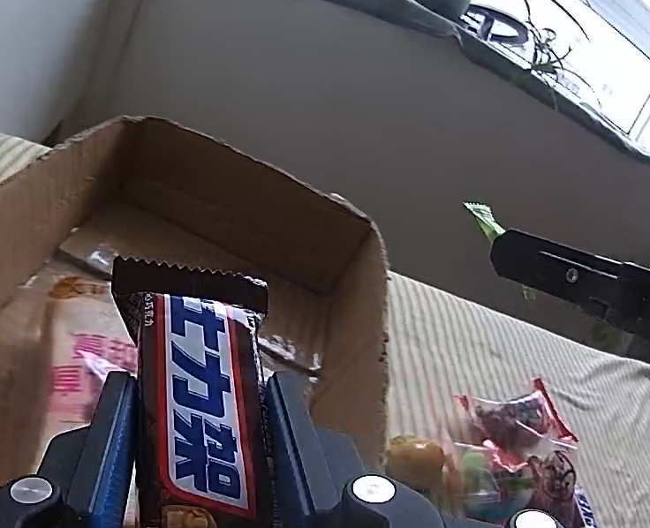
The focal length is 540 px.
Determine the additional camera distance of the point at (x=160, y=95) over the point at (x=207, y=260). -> 16.6 in
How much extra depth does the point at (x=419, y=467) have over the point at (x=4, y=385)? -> 3.0 in
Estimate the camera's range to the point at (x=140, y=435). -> 4.1 in
